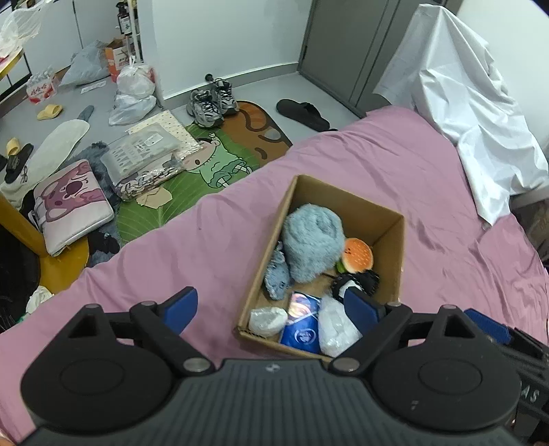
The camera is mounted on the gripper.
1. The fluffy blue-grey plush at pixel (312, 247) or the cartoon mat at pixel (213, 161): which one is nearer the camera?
the fluffy blue-grey plush
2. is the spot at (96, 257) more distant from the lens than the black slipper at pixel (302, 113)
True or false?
false
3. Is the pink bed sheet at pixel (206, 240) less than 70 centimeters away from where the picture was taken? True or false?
true
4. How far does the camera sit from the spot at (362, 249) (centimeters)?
32.7 centimeters
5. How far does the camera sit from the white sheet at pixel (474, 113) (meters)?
0.550 meters
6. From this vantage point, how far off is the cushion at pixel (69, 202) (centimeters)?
70.2 centimeters
